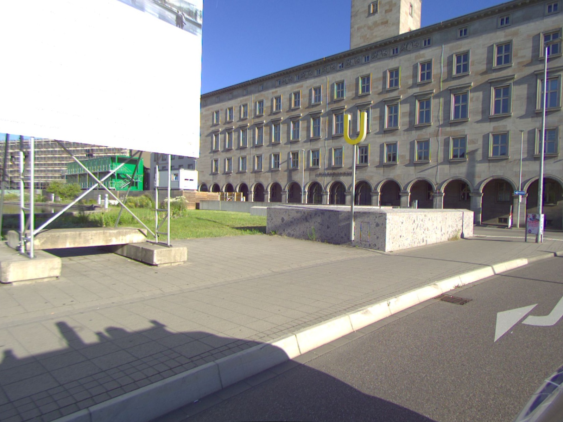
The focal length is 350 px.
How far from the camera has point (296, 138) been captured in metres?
49.1

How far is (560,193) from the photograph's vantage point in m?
33.1

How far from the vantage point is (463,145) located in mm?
35474

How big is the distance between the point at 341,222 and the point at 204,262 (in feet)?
19.6

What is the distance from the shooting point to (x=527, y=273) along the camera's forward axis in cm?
853

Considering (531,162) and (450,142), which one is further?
(450,142)

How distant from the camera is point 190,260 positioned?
785cm

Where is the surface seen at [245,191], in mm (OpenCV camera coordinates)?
(-6429, -3314, 61681)

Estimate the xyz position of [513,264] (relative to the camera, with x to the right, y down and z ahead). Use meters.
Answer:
(6.21, 1.37, 9.49)

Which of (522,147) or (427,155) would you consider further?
(427,155)

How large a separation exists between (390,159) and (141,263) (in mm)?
43416

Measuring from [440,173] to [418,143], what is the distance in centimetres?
397

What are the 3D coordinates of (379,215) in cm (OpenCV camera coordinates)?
(315, 15, 1133)

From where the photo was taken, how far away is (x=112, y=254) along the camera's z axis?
8.13 m

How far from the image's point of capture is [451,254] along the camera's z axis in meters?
10.1

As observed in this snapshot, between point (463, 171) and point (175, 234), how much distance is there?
32165 millimetres

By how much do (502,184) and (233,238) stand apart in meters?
36.1

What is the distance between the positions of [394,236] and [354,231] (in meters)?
1.27

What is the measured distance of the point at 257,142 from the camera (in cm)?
5449

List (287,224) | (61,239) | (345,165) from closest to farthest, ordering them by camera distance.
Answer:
(61,239) < (287,224) < (345,165)

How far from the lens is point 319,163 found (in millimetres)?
46683

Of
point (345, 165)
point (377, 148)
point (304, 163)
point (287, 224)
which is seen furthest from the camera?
point (304, 163)

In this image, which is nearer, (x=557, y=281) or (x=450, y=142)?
(x=557, y=281)
